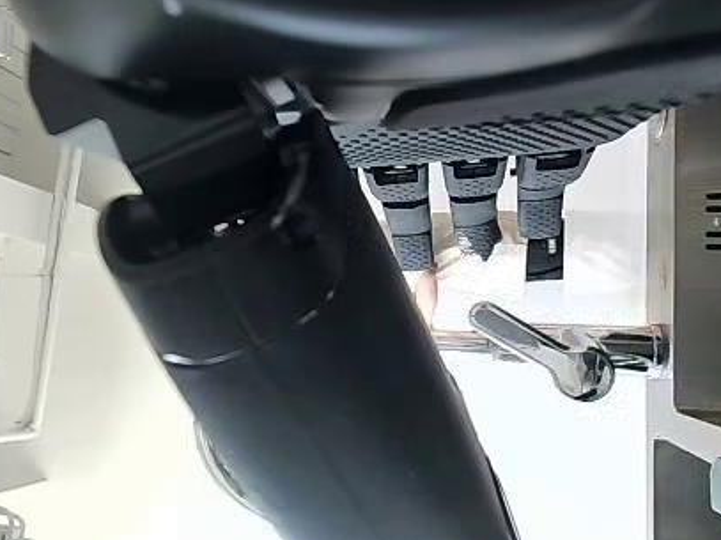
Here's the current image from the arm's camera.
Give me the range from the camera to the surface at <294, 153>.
~58 millimeters.
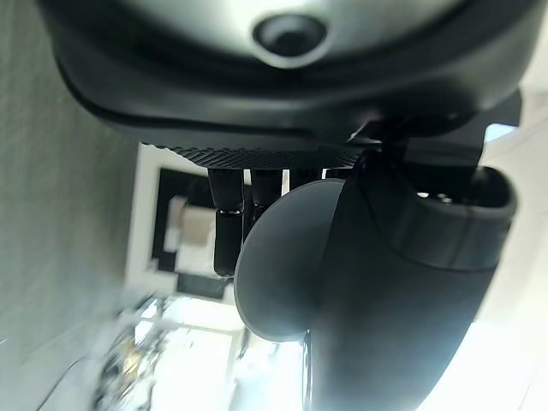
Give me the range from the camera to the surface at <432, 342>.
~69 millimeters.
